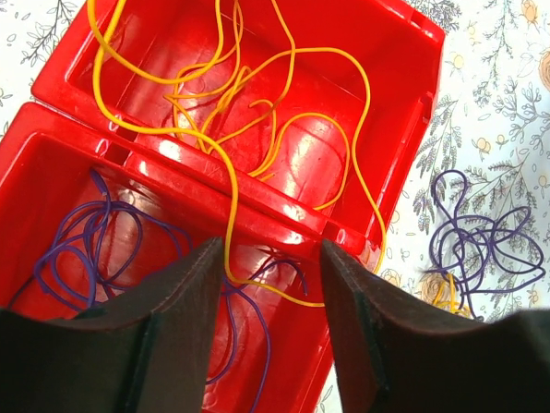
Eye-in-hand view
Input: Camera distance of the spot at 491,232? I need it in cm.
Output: 27.5 centimeters
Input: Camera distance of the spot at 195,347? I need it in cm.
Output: 9.8 centimeters
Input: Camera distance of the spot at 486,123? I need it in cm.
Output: 28.3 centimeters
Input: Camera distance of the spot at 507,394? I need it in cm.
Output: 3.7 centimeters
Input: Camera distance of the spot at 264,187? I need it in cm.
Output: 14.7 centimeters
